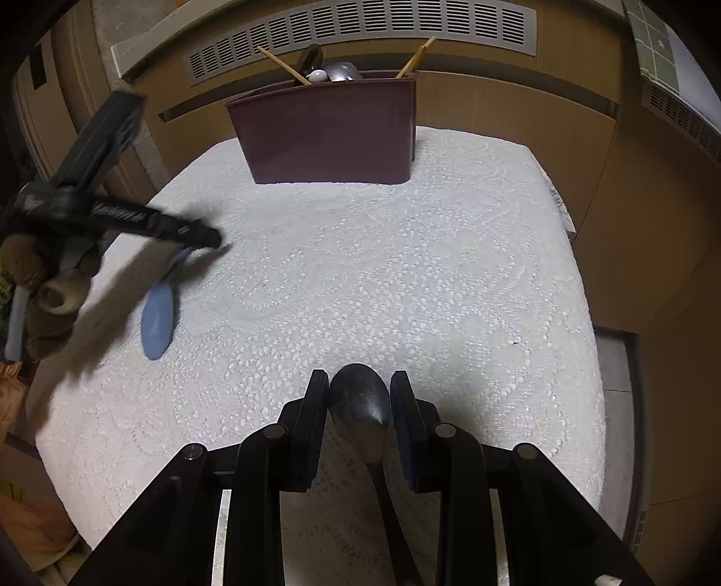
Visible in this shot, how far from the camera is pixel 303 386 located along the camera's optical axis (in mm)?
140

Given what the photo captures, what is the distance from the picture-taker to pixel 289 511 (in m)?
0.100

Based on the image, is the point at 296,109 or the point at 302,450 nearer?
the point at 302,450

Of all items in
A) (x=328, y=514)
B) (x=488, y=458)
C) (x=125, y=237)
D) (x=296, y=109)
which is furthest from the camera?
(x=125, y=237)

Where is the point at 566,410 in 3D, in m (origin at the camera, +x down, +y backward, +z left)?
(0.056, -0.110, -0.111)

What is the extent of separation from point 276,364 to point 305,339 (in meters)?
0.022

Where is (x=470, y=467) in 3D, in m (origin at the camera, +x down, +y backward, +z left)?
(0.042, -0.059, -0.029)

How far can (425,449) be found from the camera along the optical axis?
0.071 metres

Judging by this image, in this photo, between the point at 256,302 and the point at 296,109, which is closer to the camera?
the point at 256,302

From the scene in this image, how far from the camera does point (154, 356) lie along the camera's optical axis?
156mm

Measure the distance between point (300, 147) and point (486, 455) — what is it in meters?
0.273

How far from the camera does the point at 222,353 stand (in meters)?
0.156

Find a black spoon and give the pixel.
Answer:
(360, 401)

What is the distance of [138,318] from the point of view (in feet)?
0.601

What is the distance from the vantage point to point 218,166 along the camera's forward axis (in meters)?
0.346

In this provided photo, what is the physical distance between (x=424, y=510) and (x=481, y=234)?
18.6 centimetres

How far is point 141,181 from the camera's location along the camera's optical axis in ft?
1.519

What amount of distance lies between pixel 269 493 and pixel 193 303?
0.174m
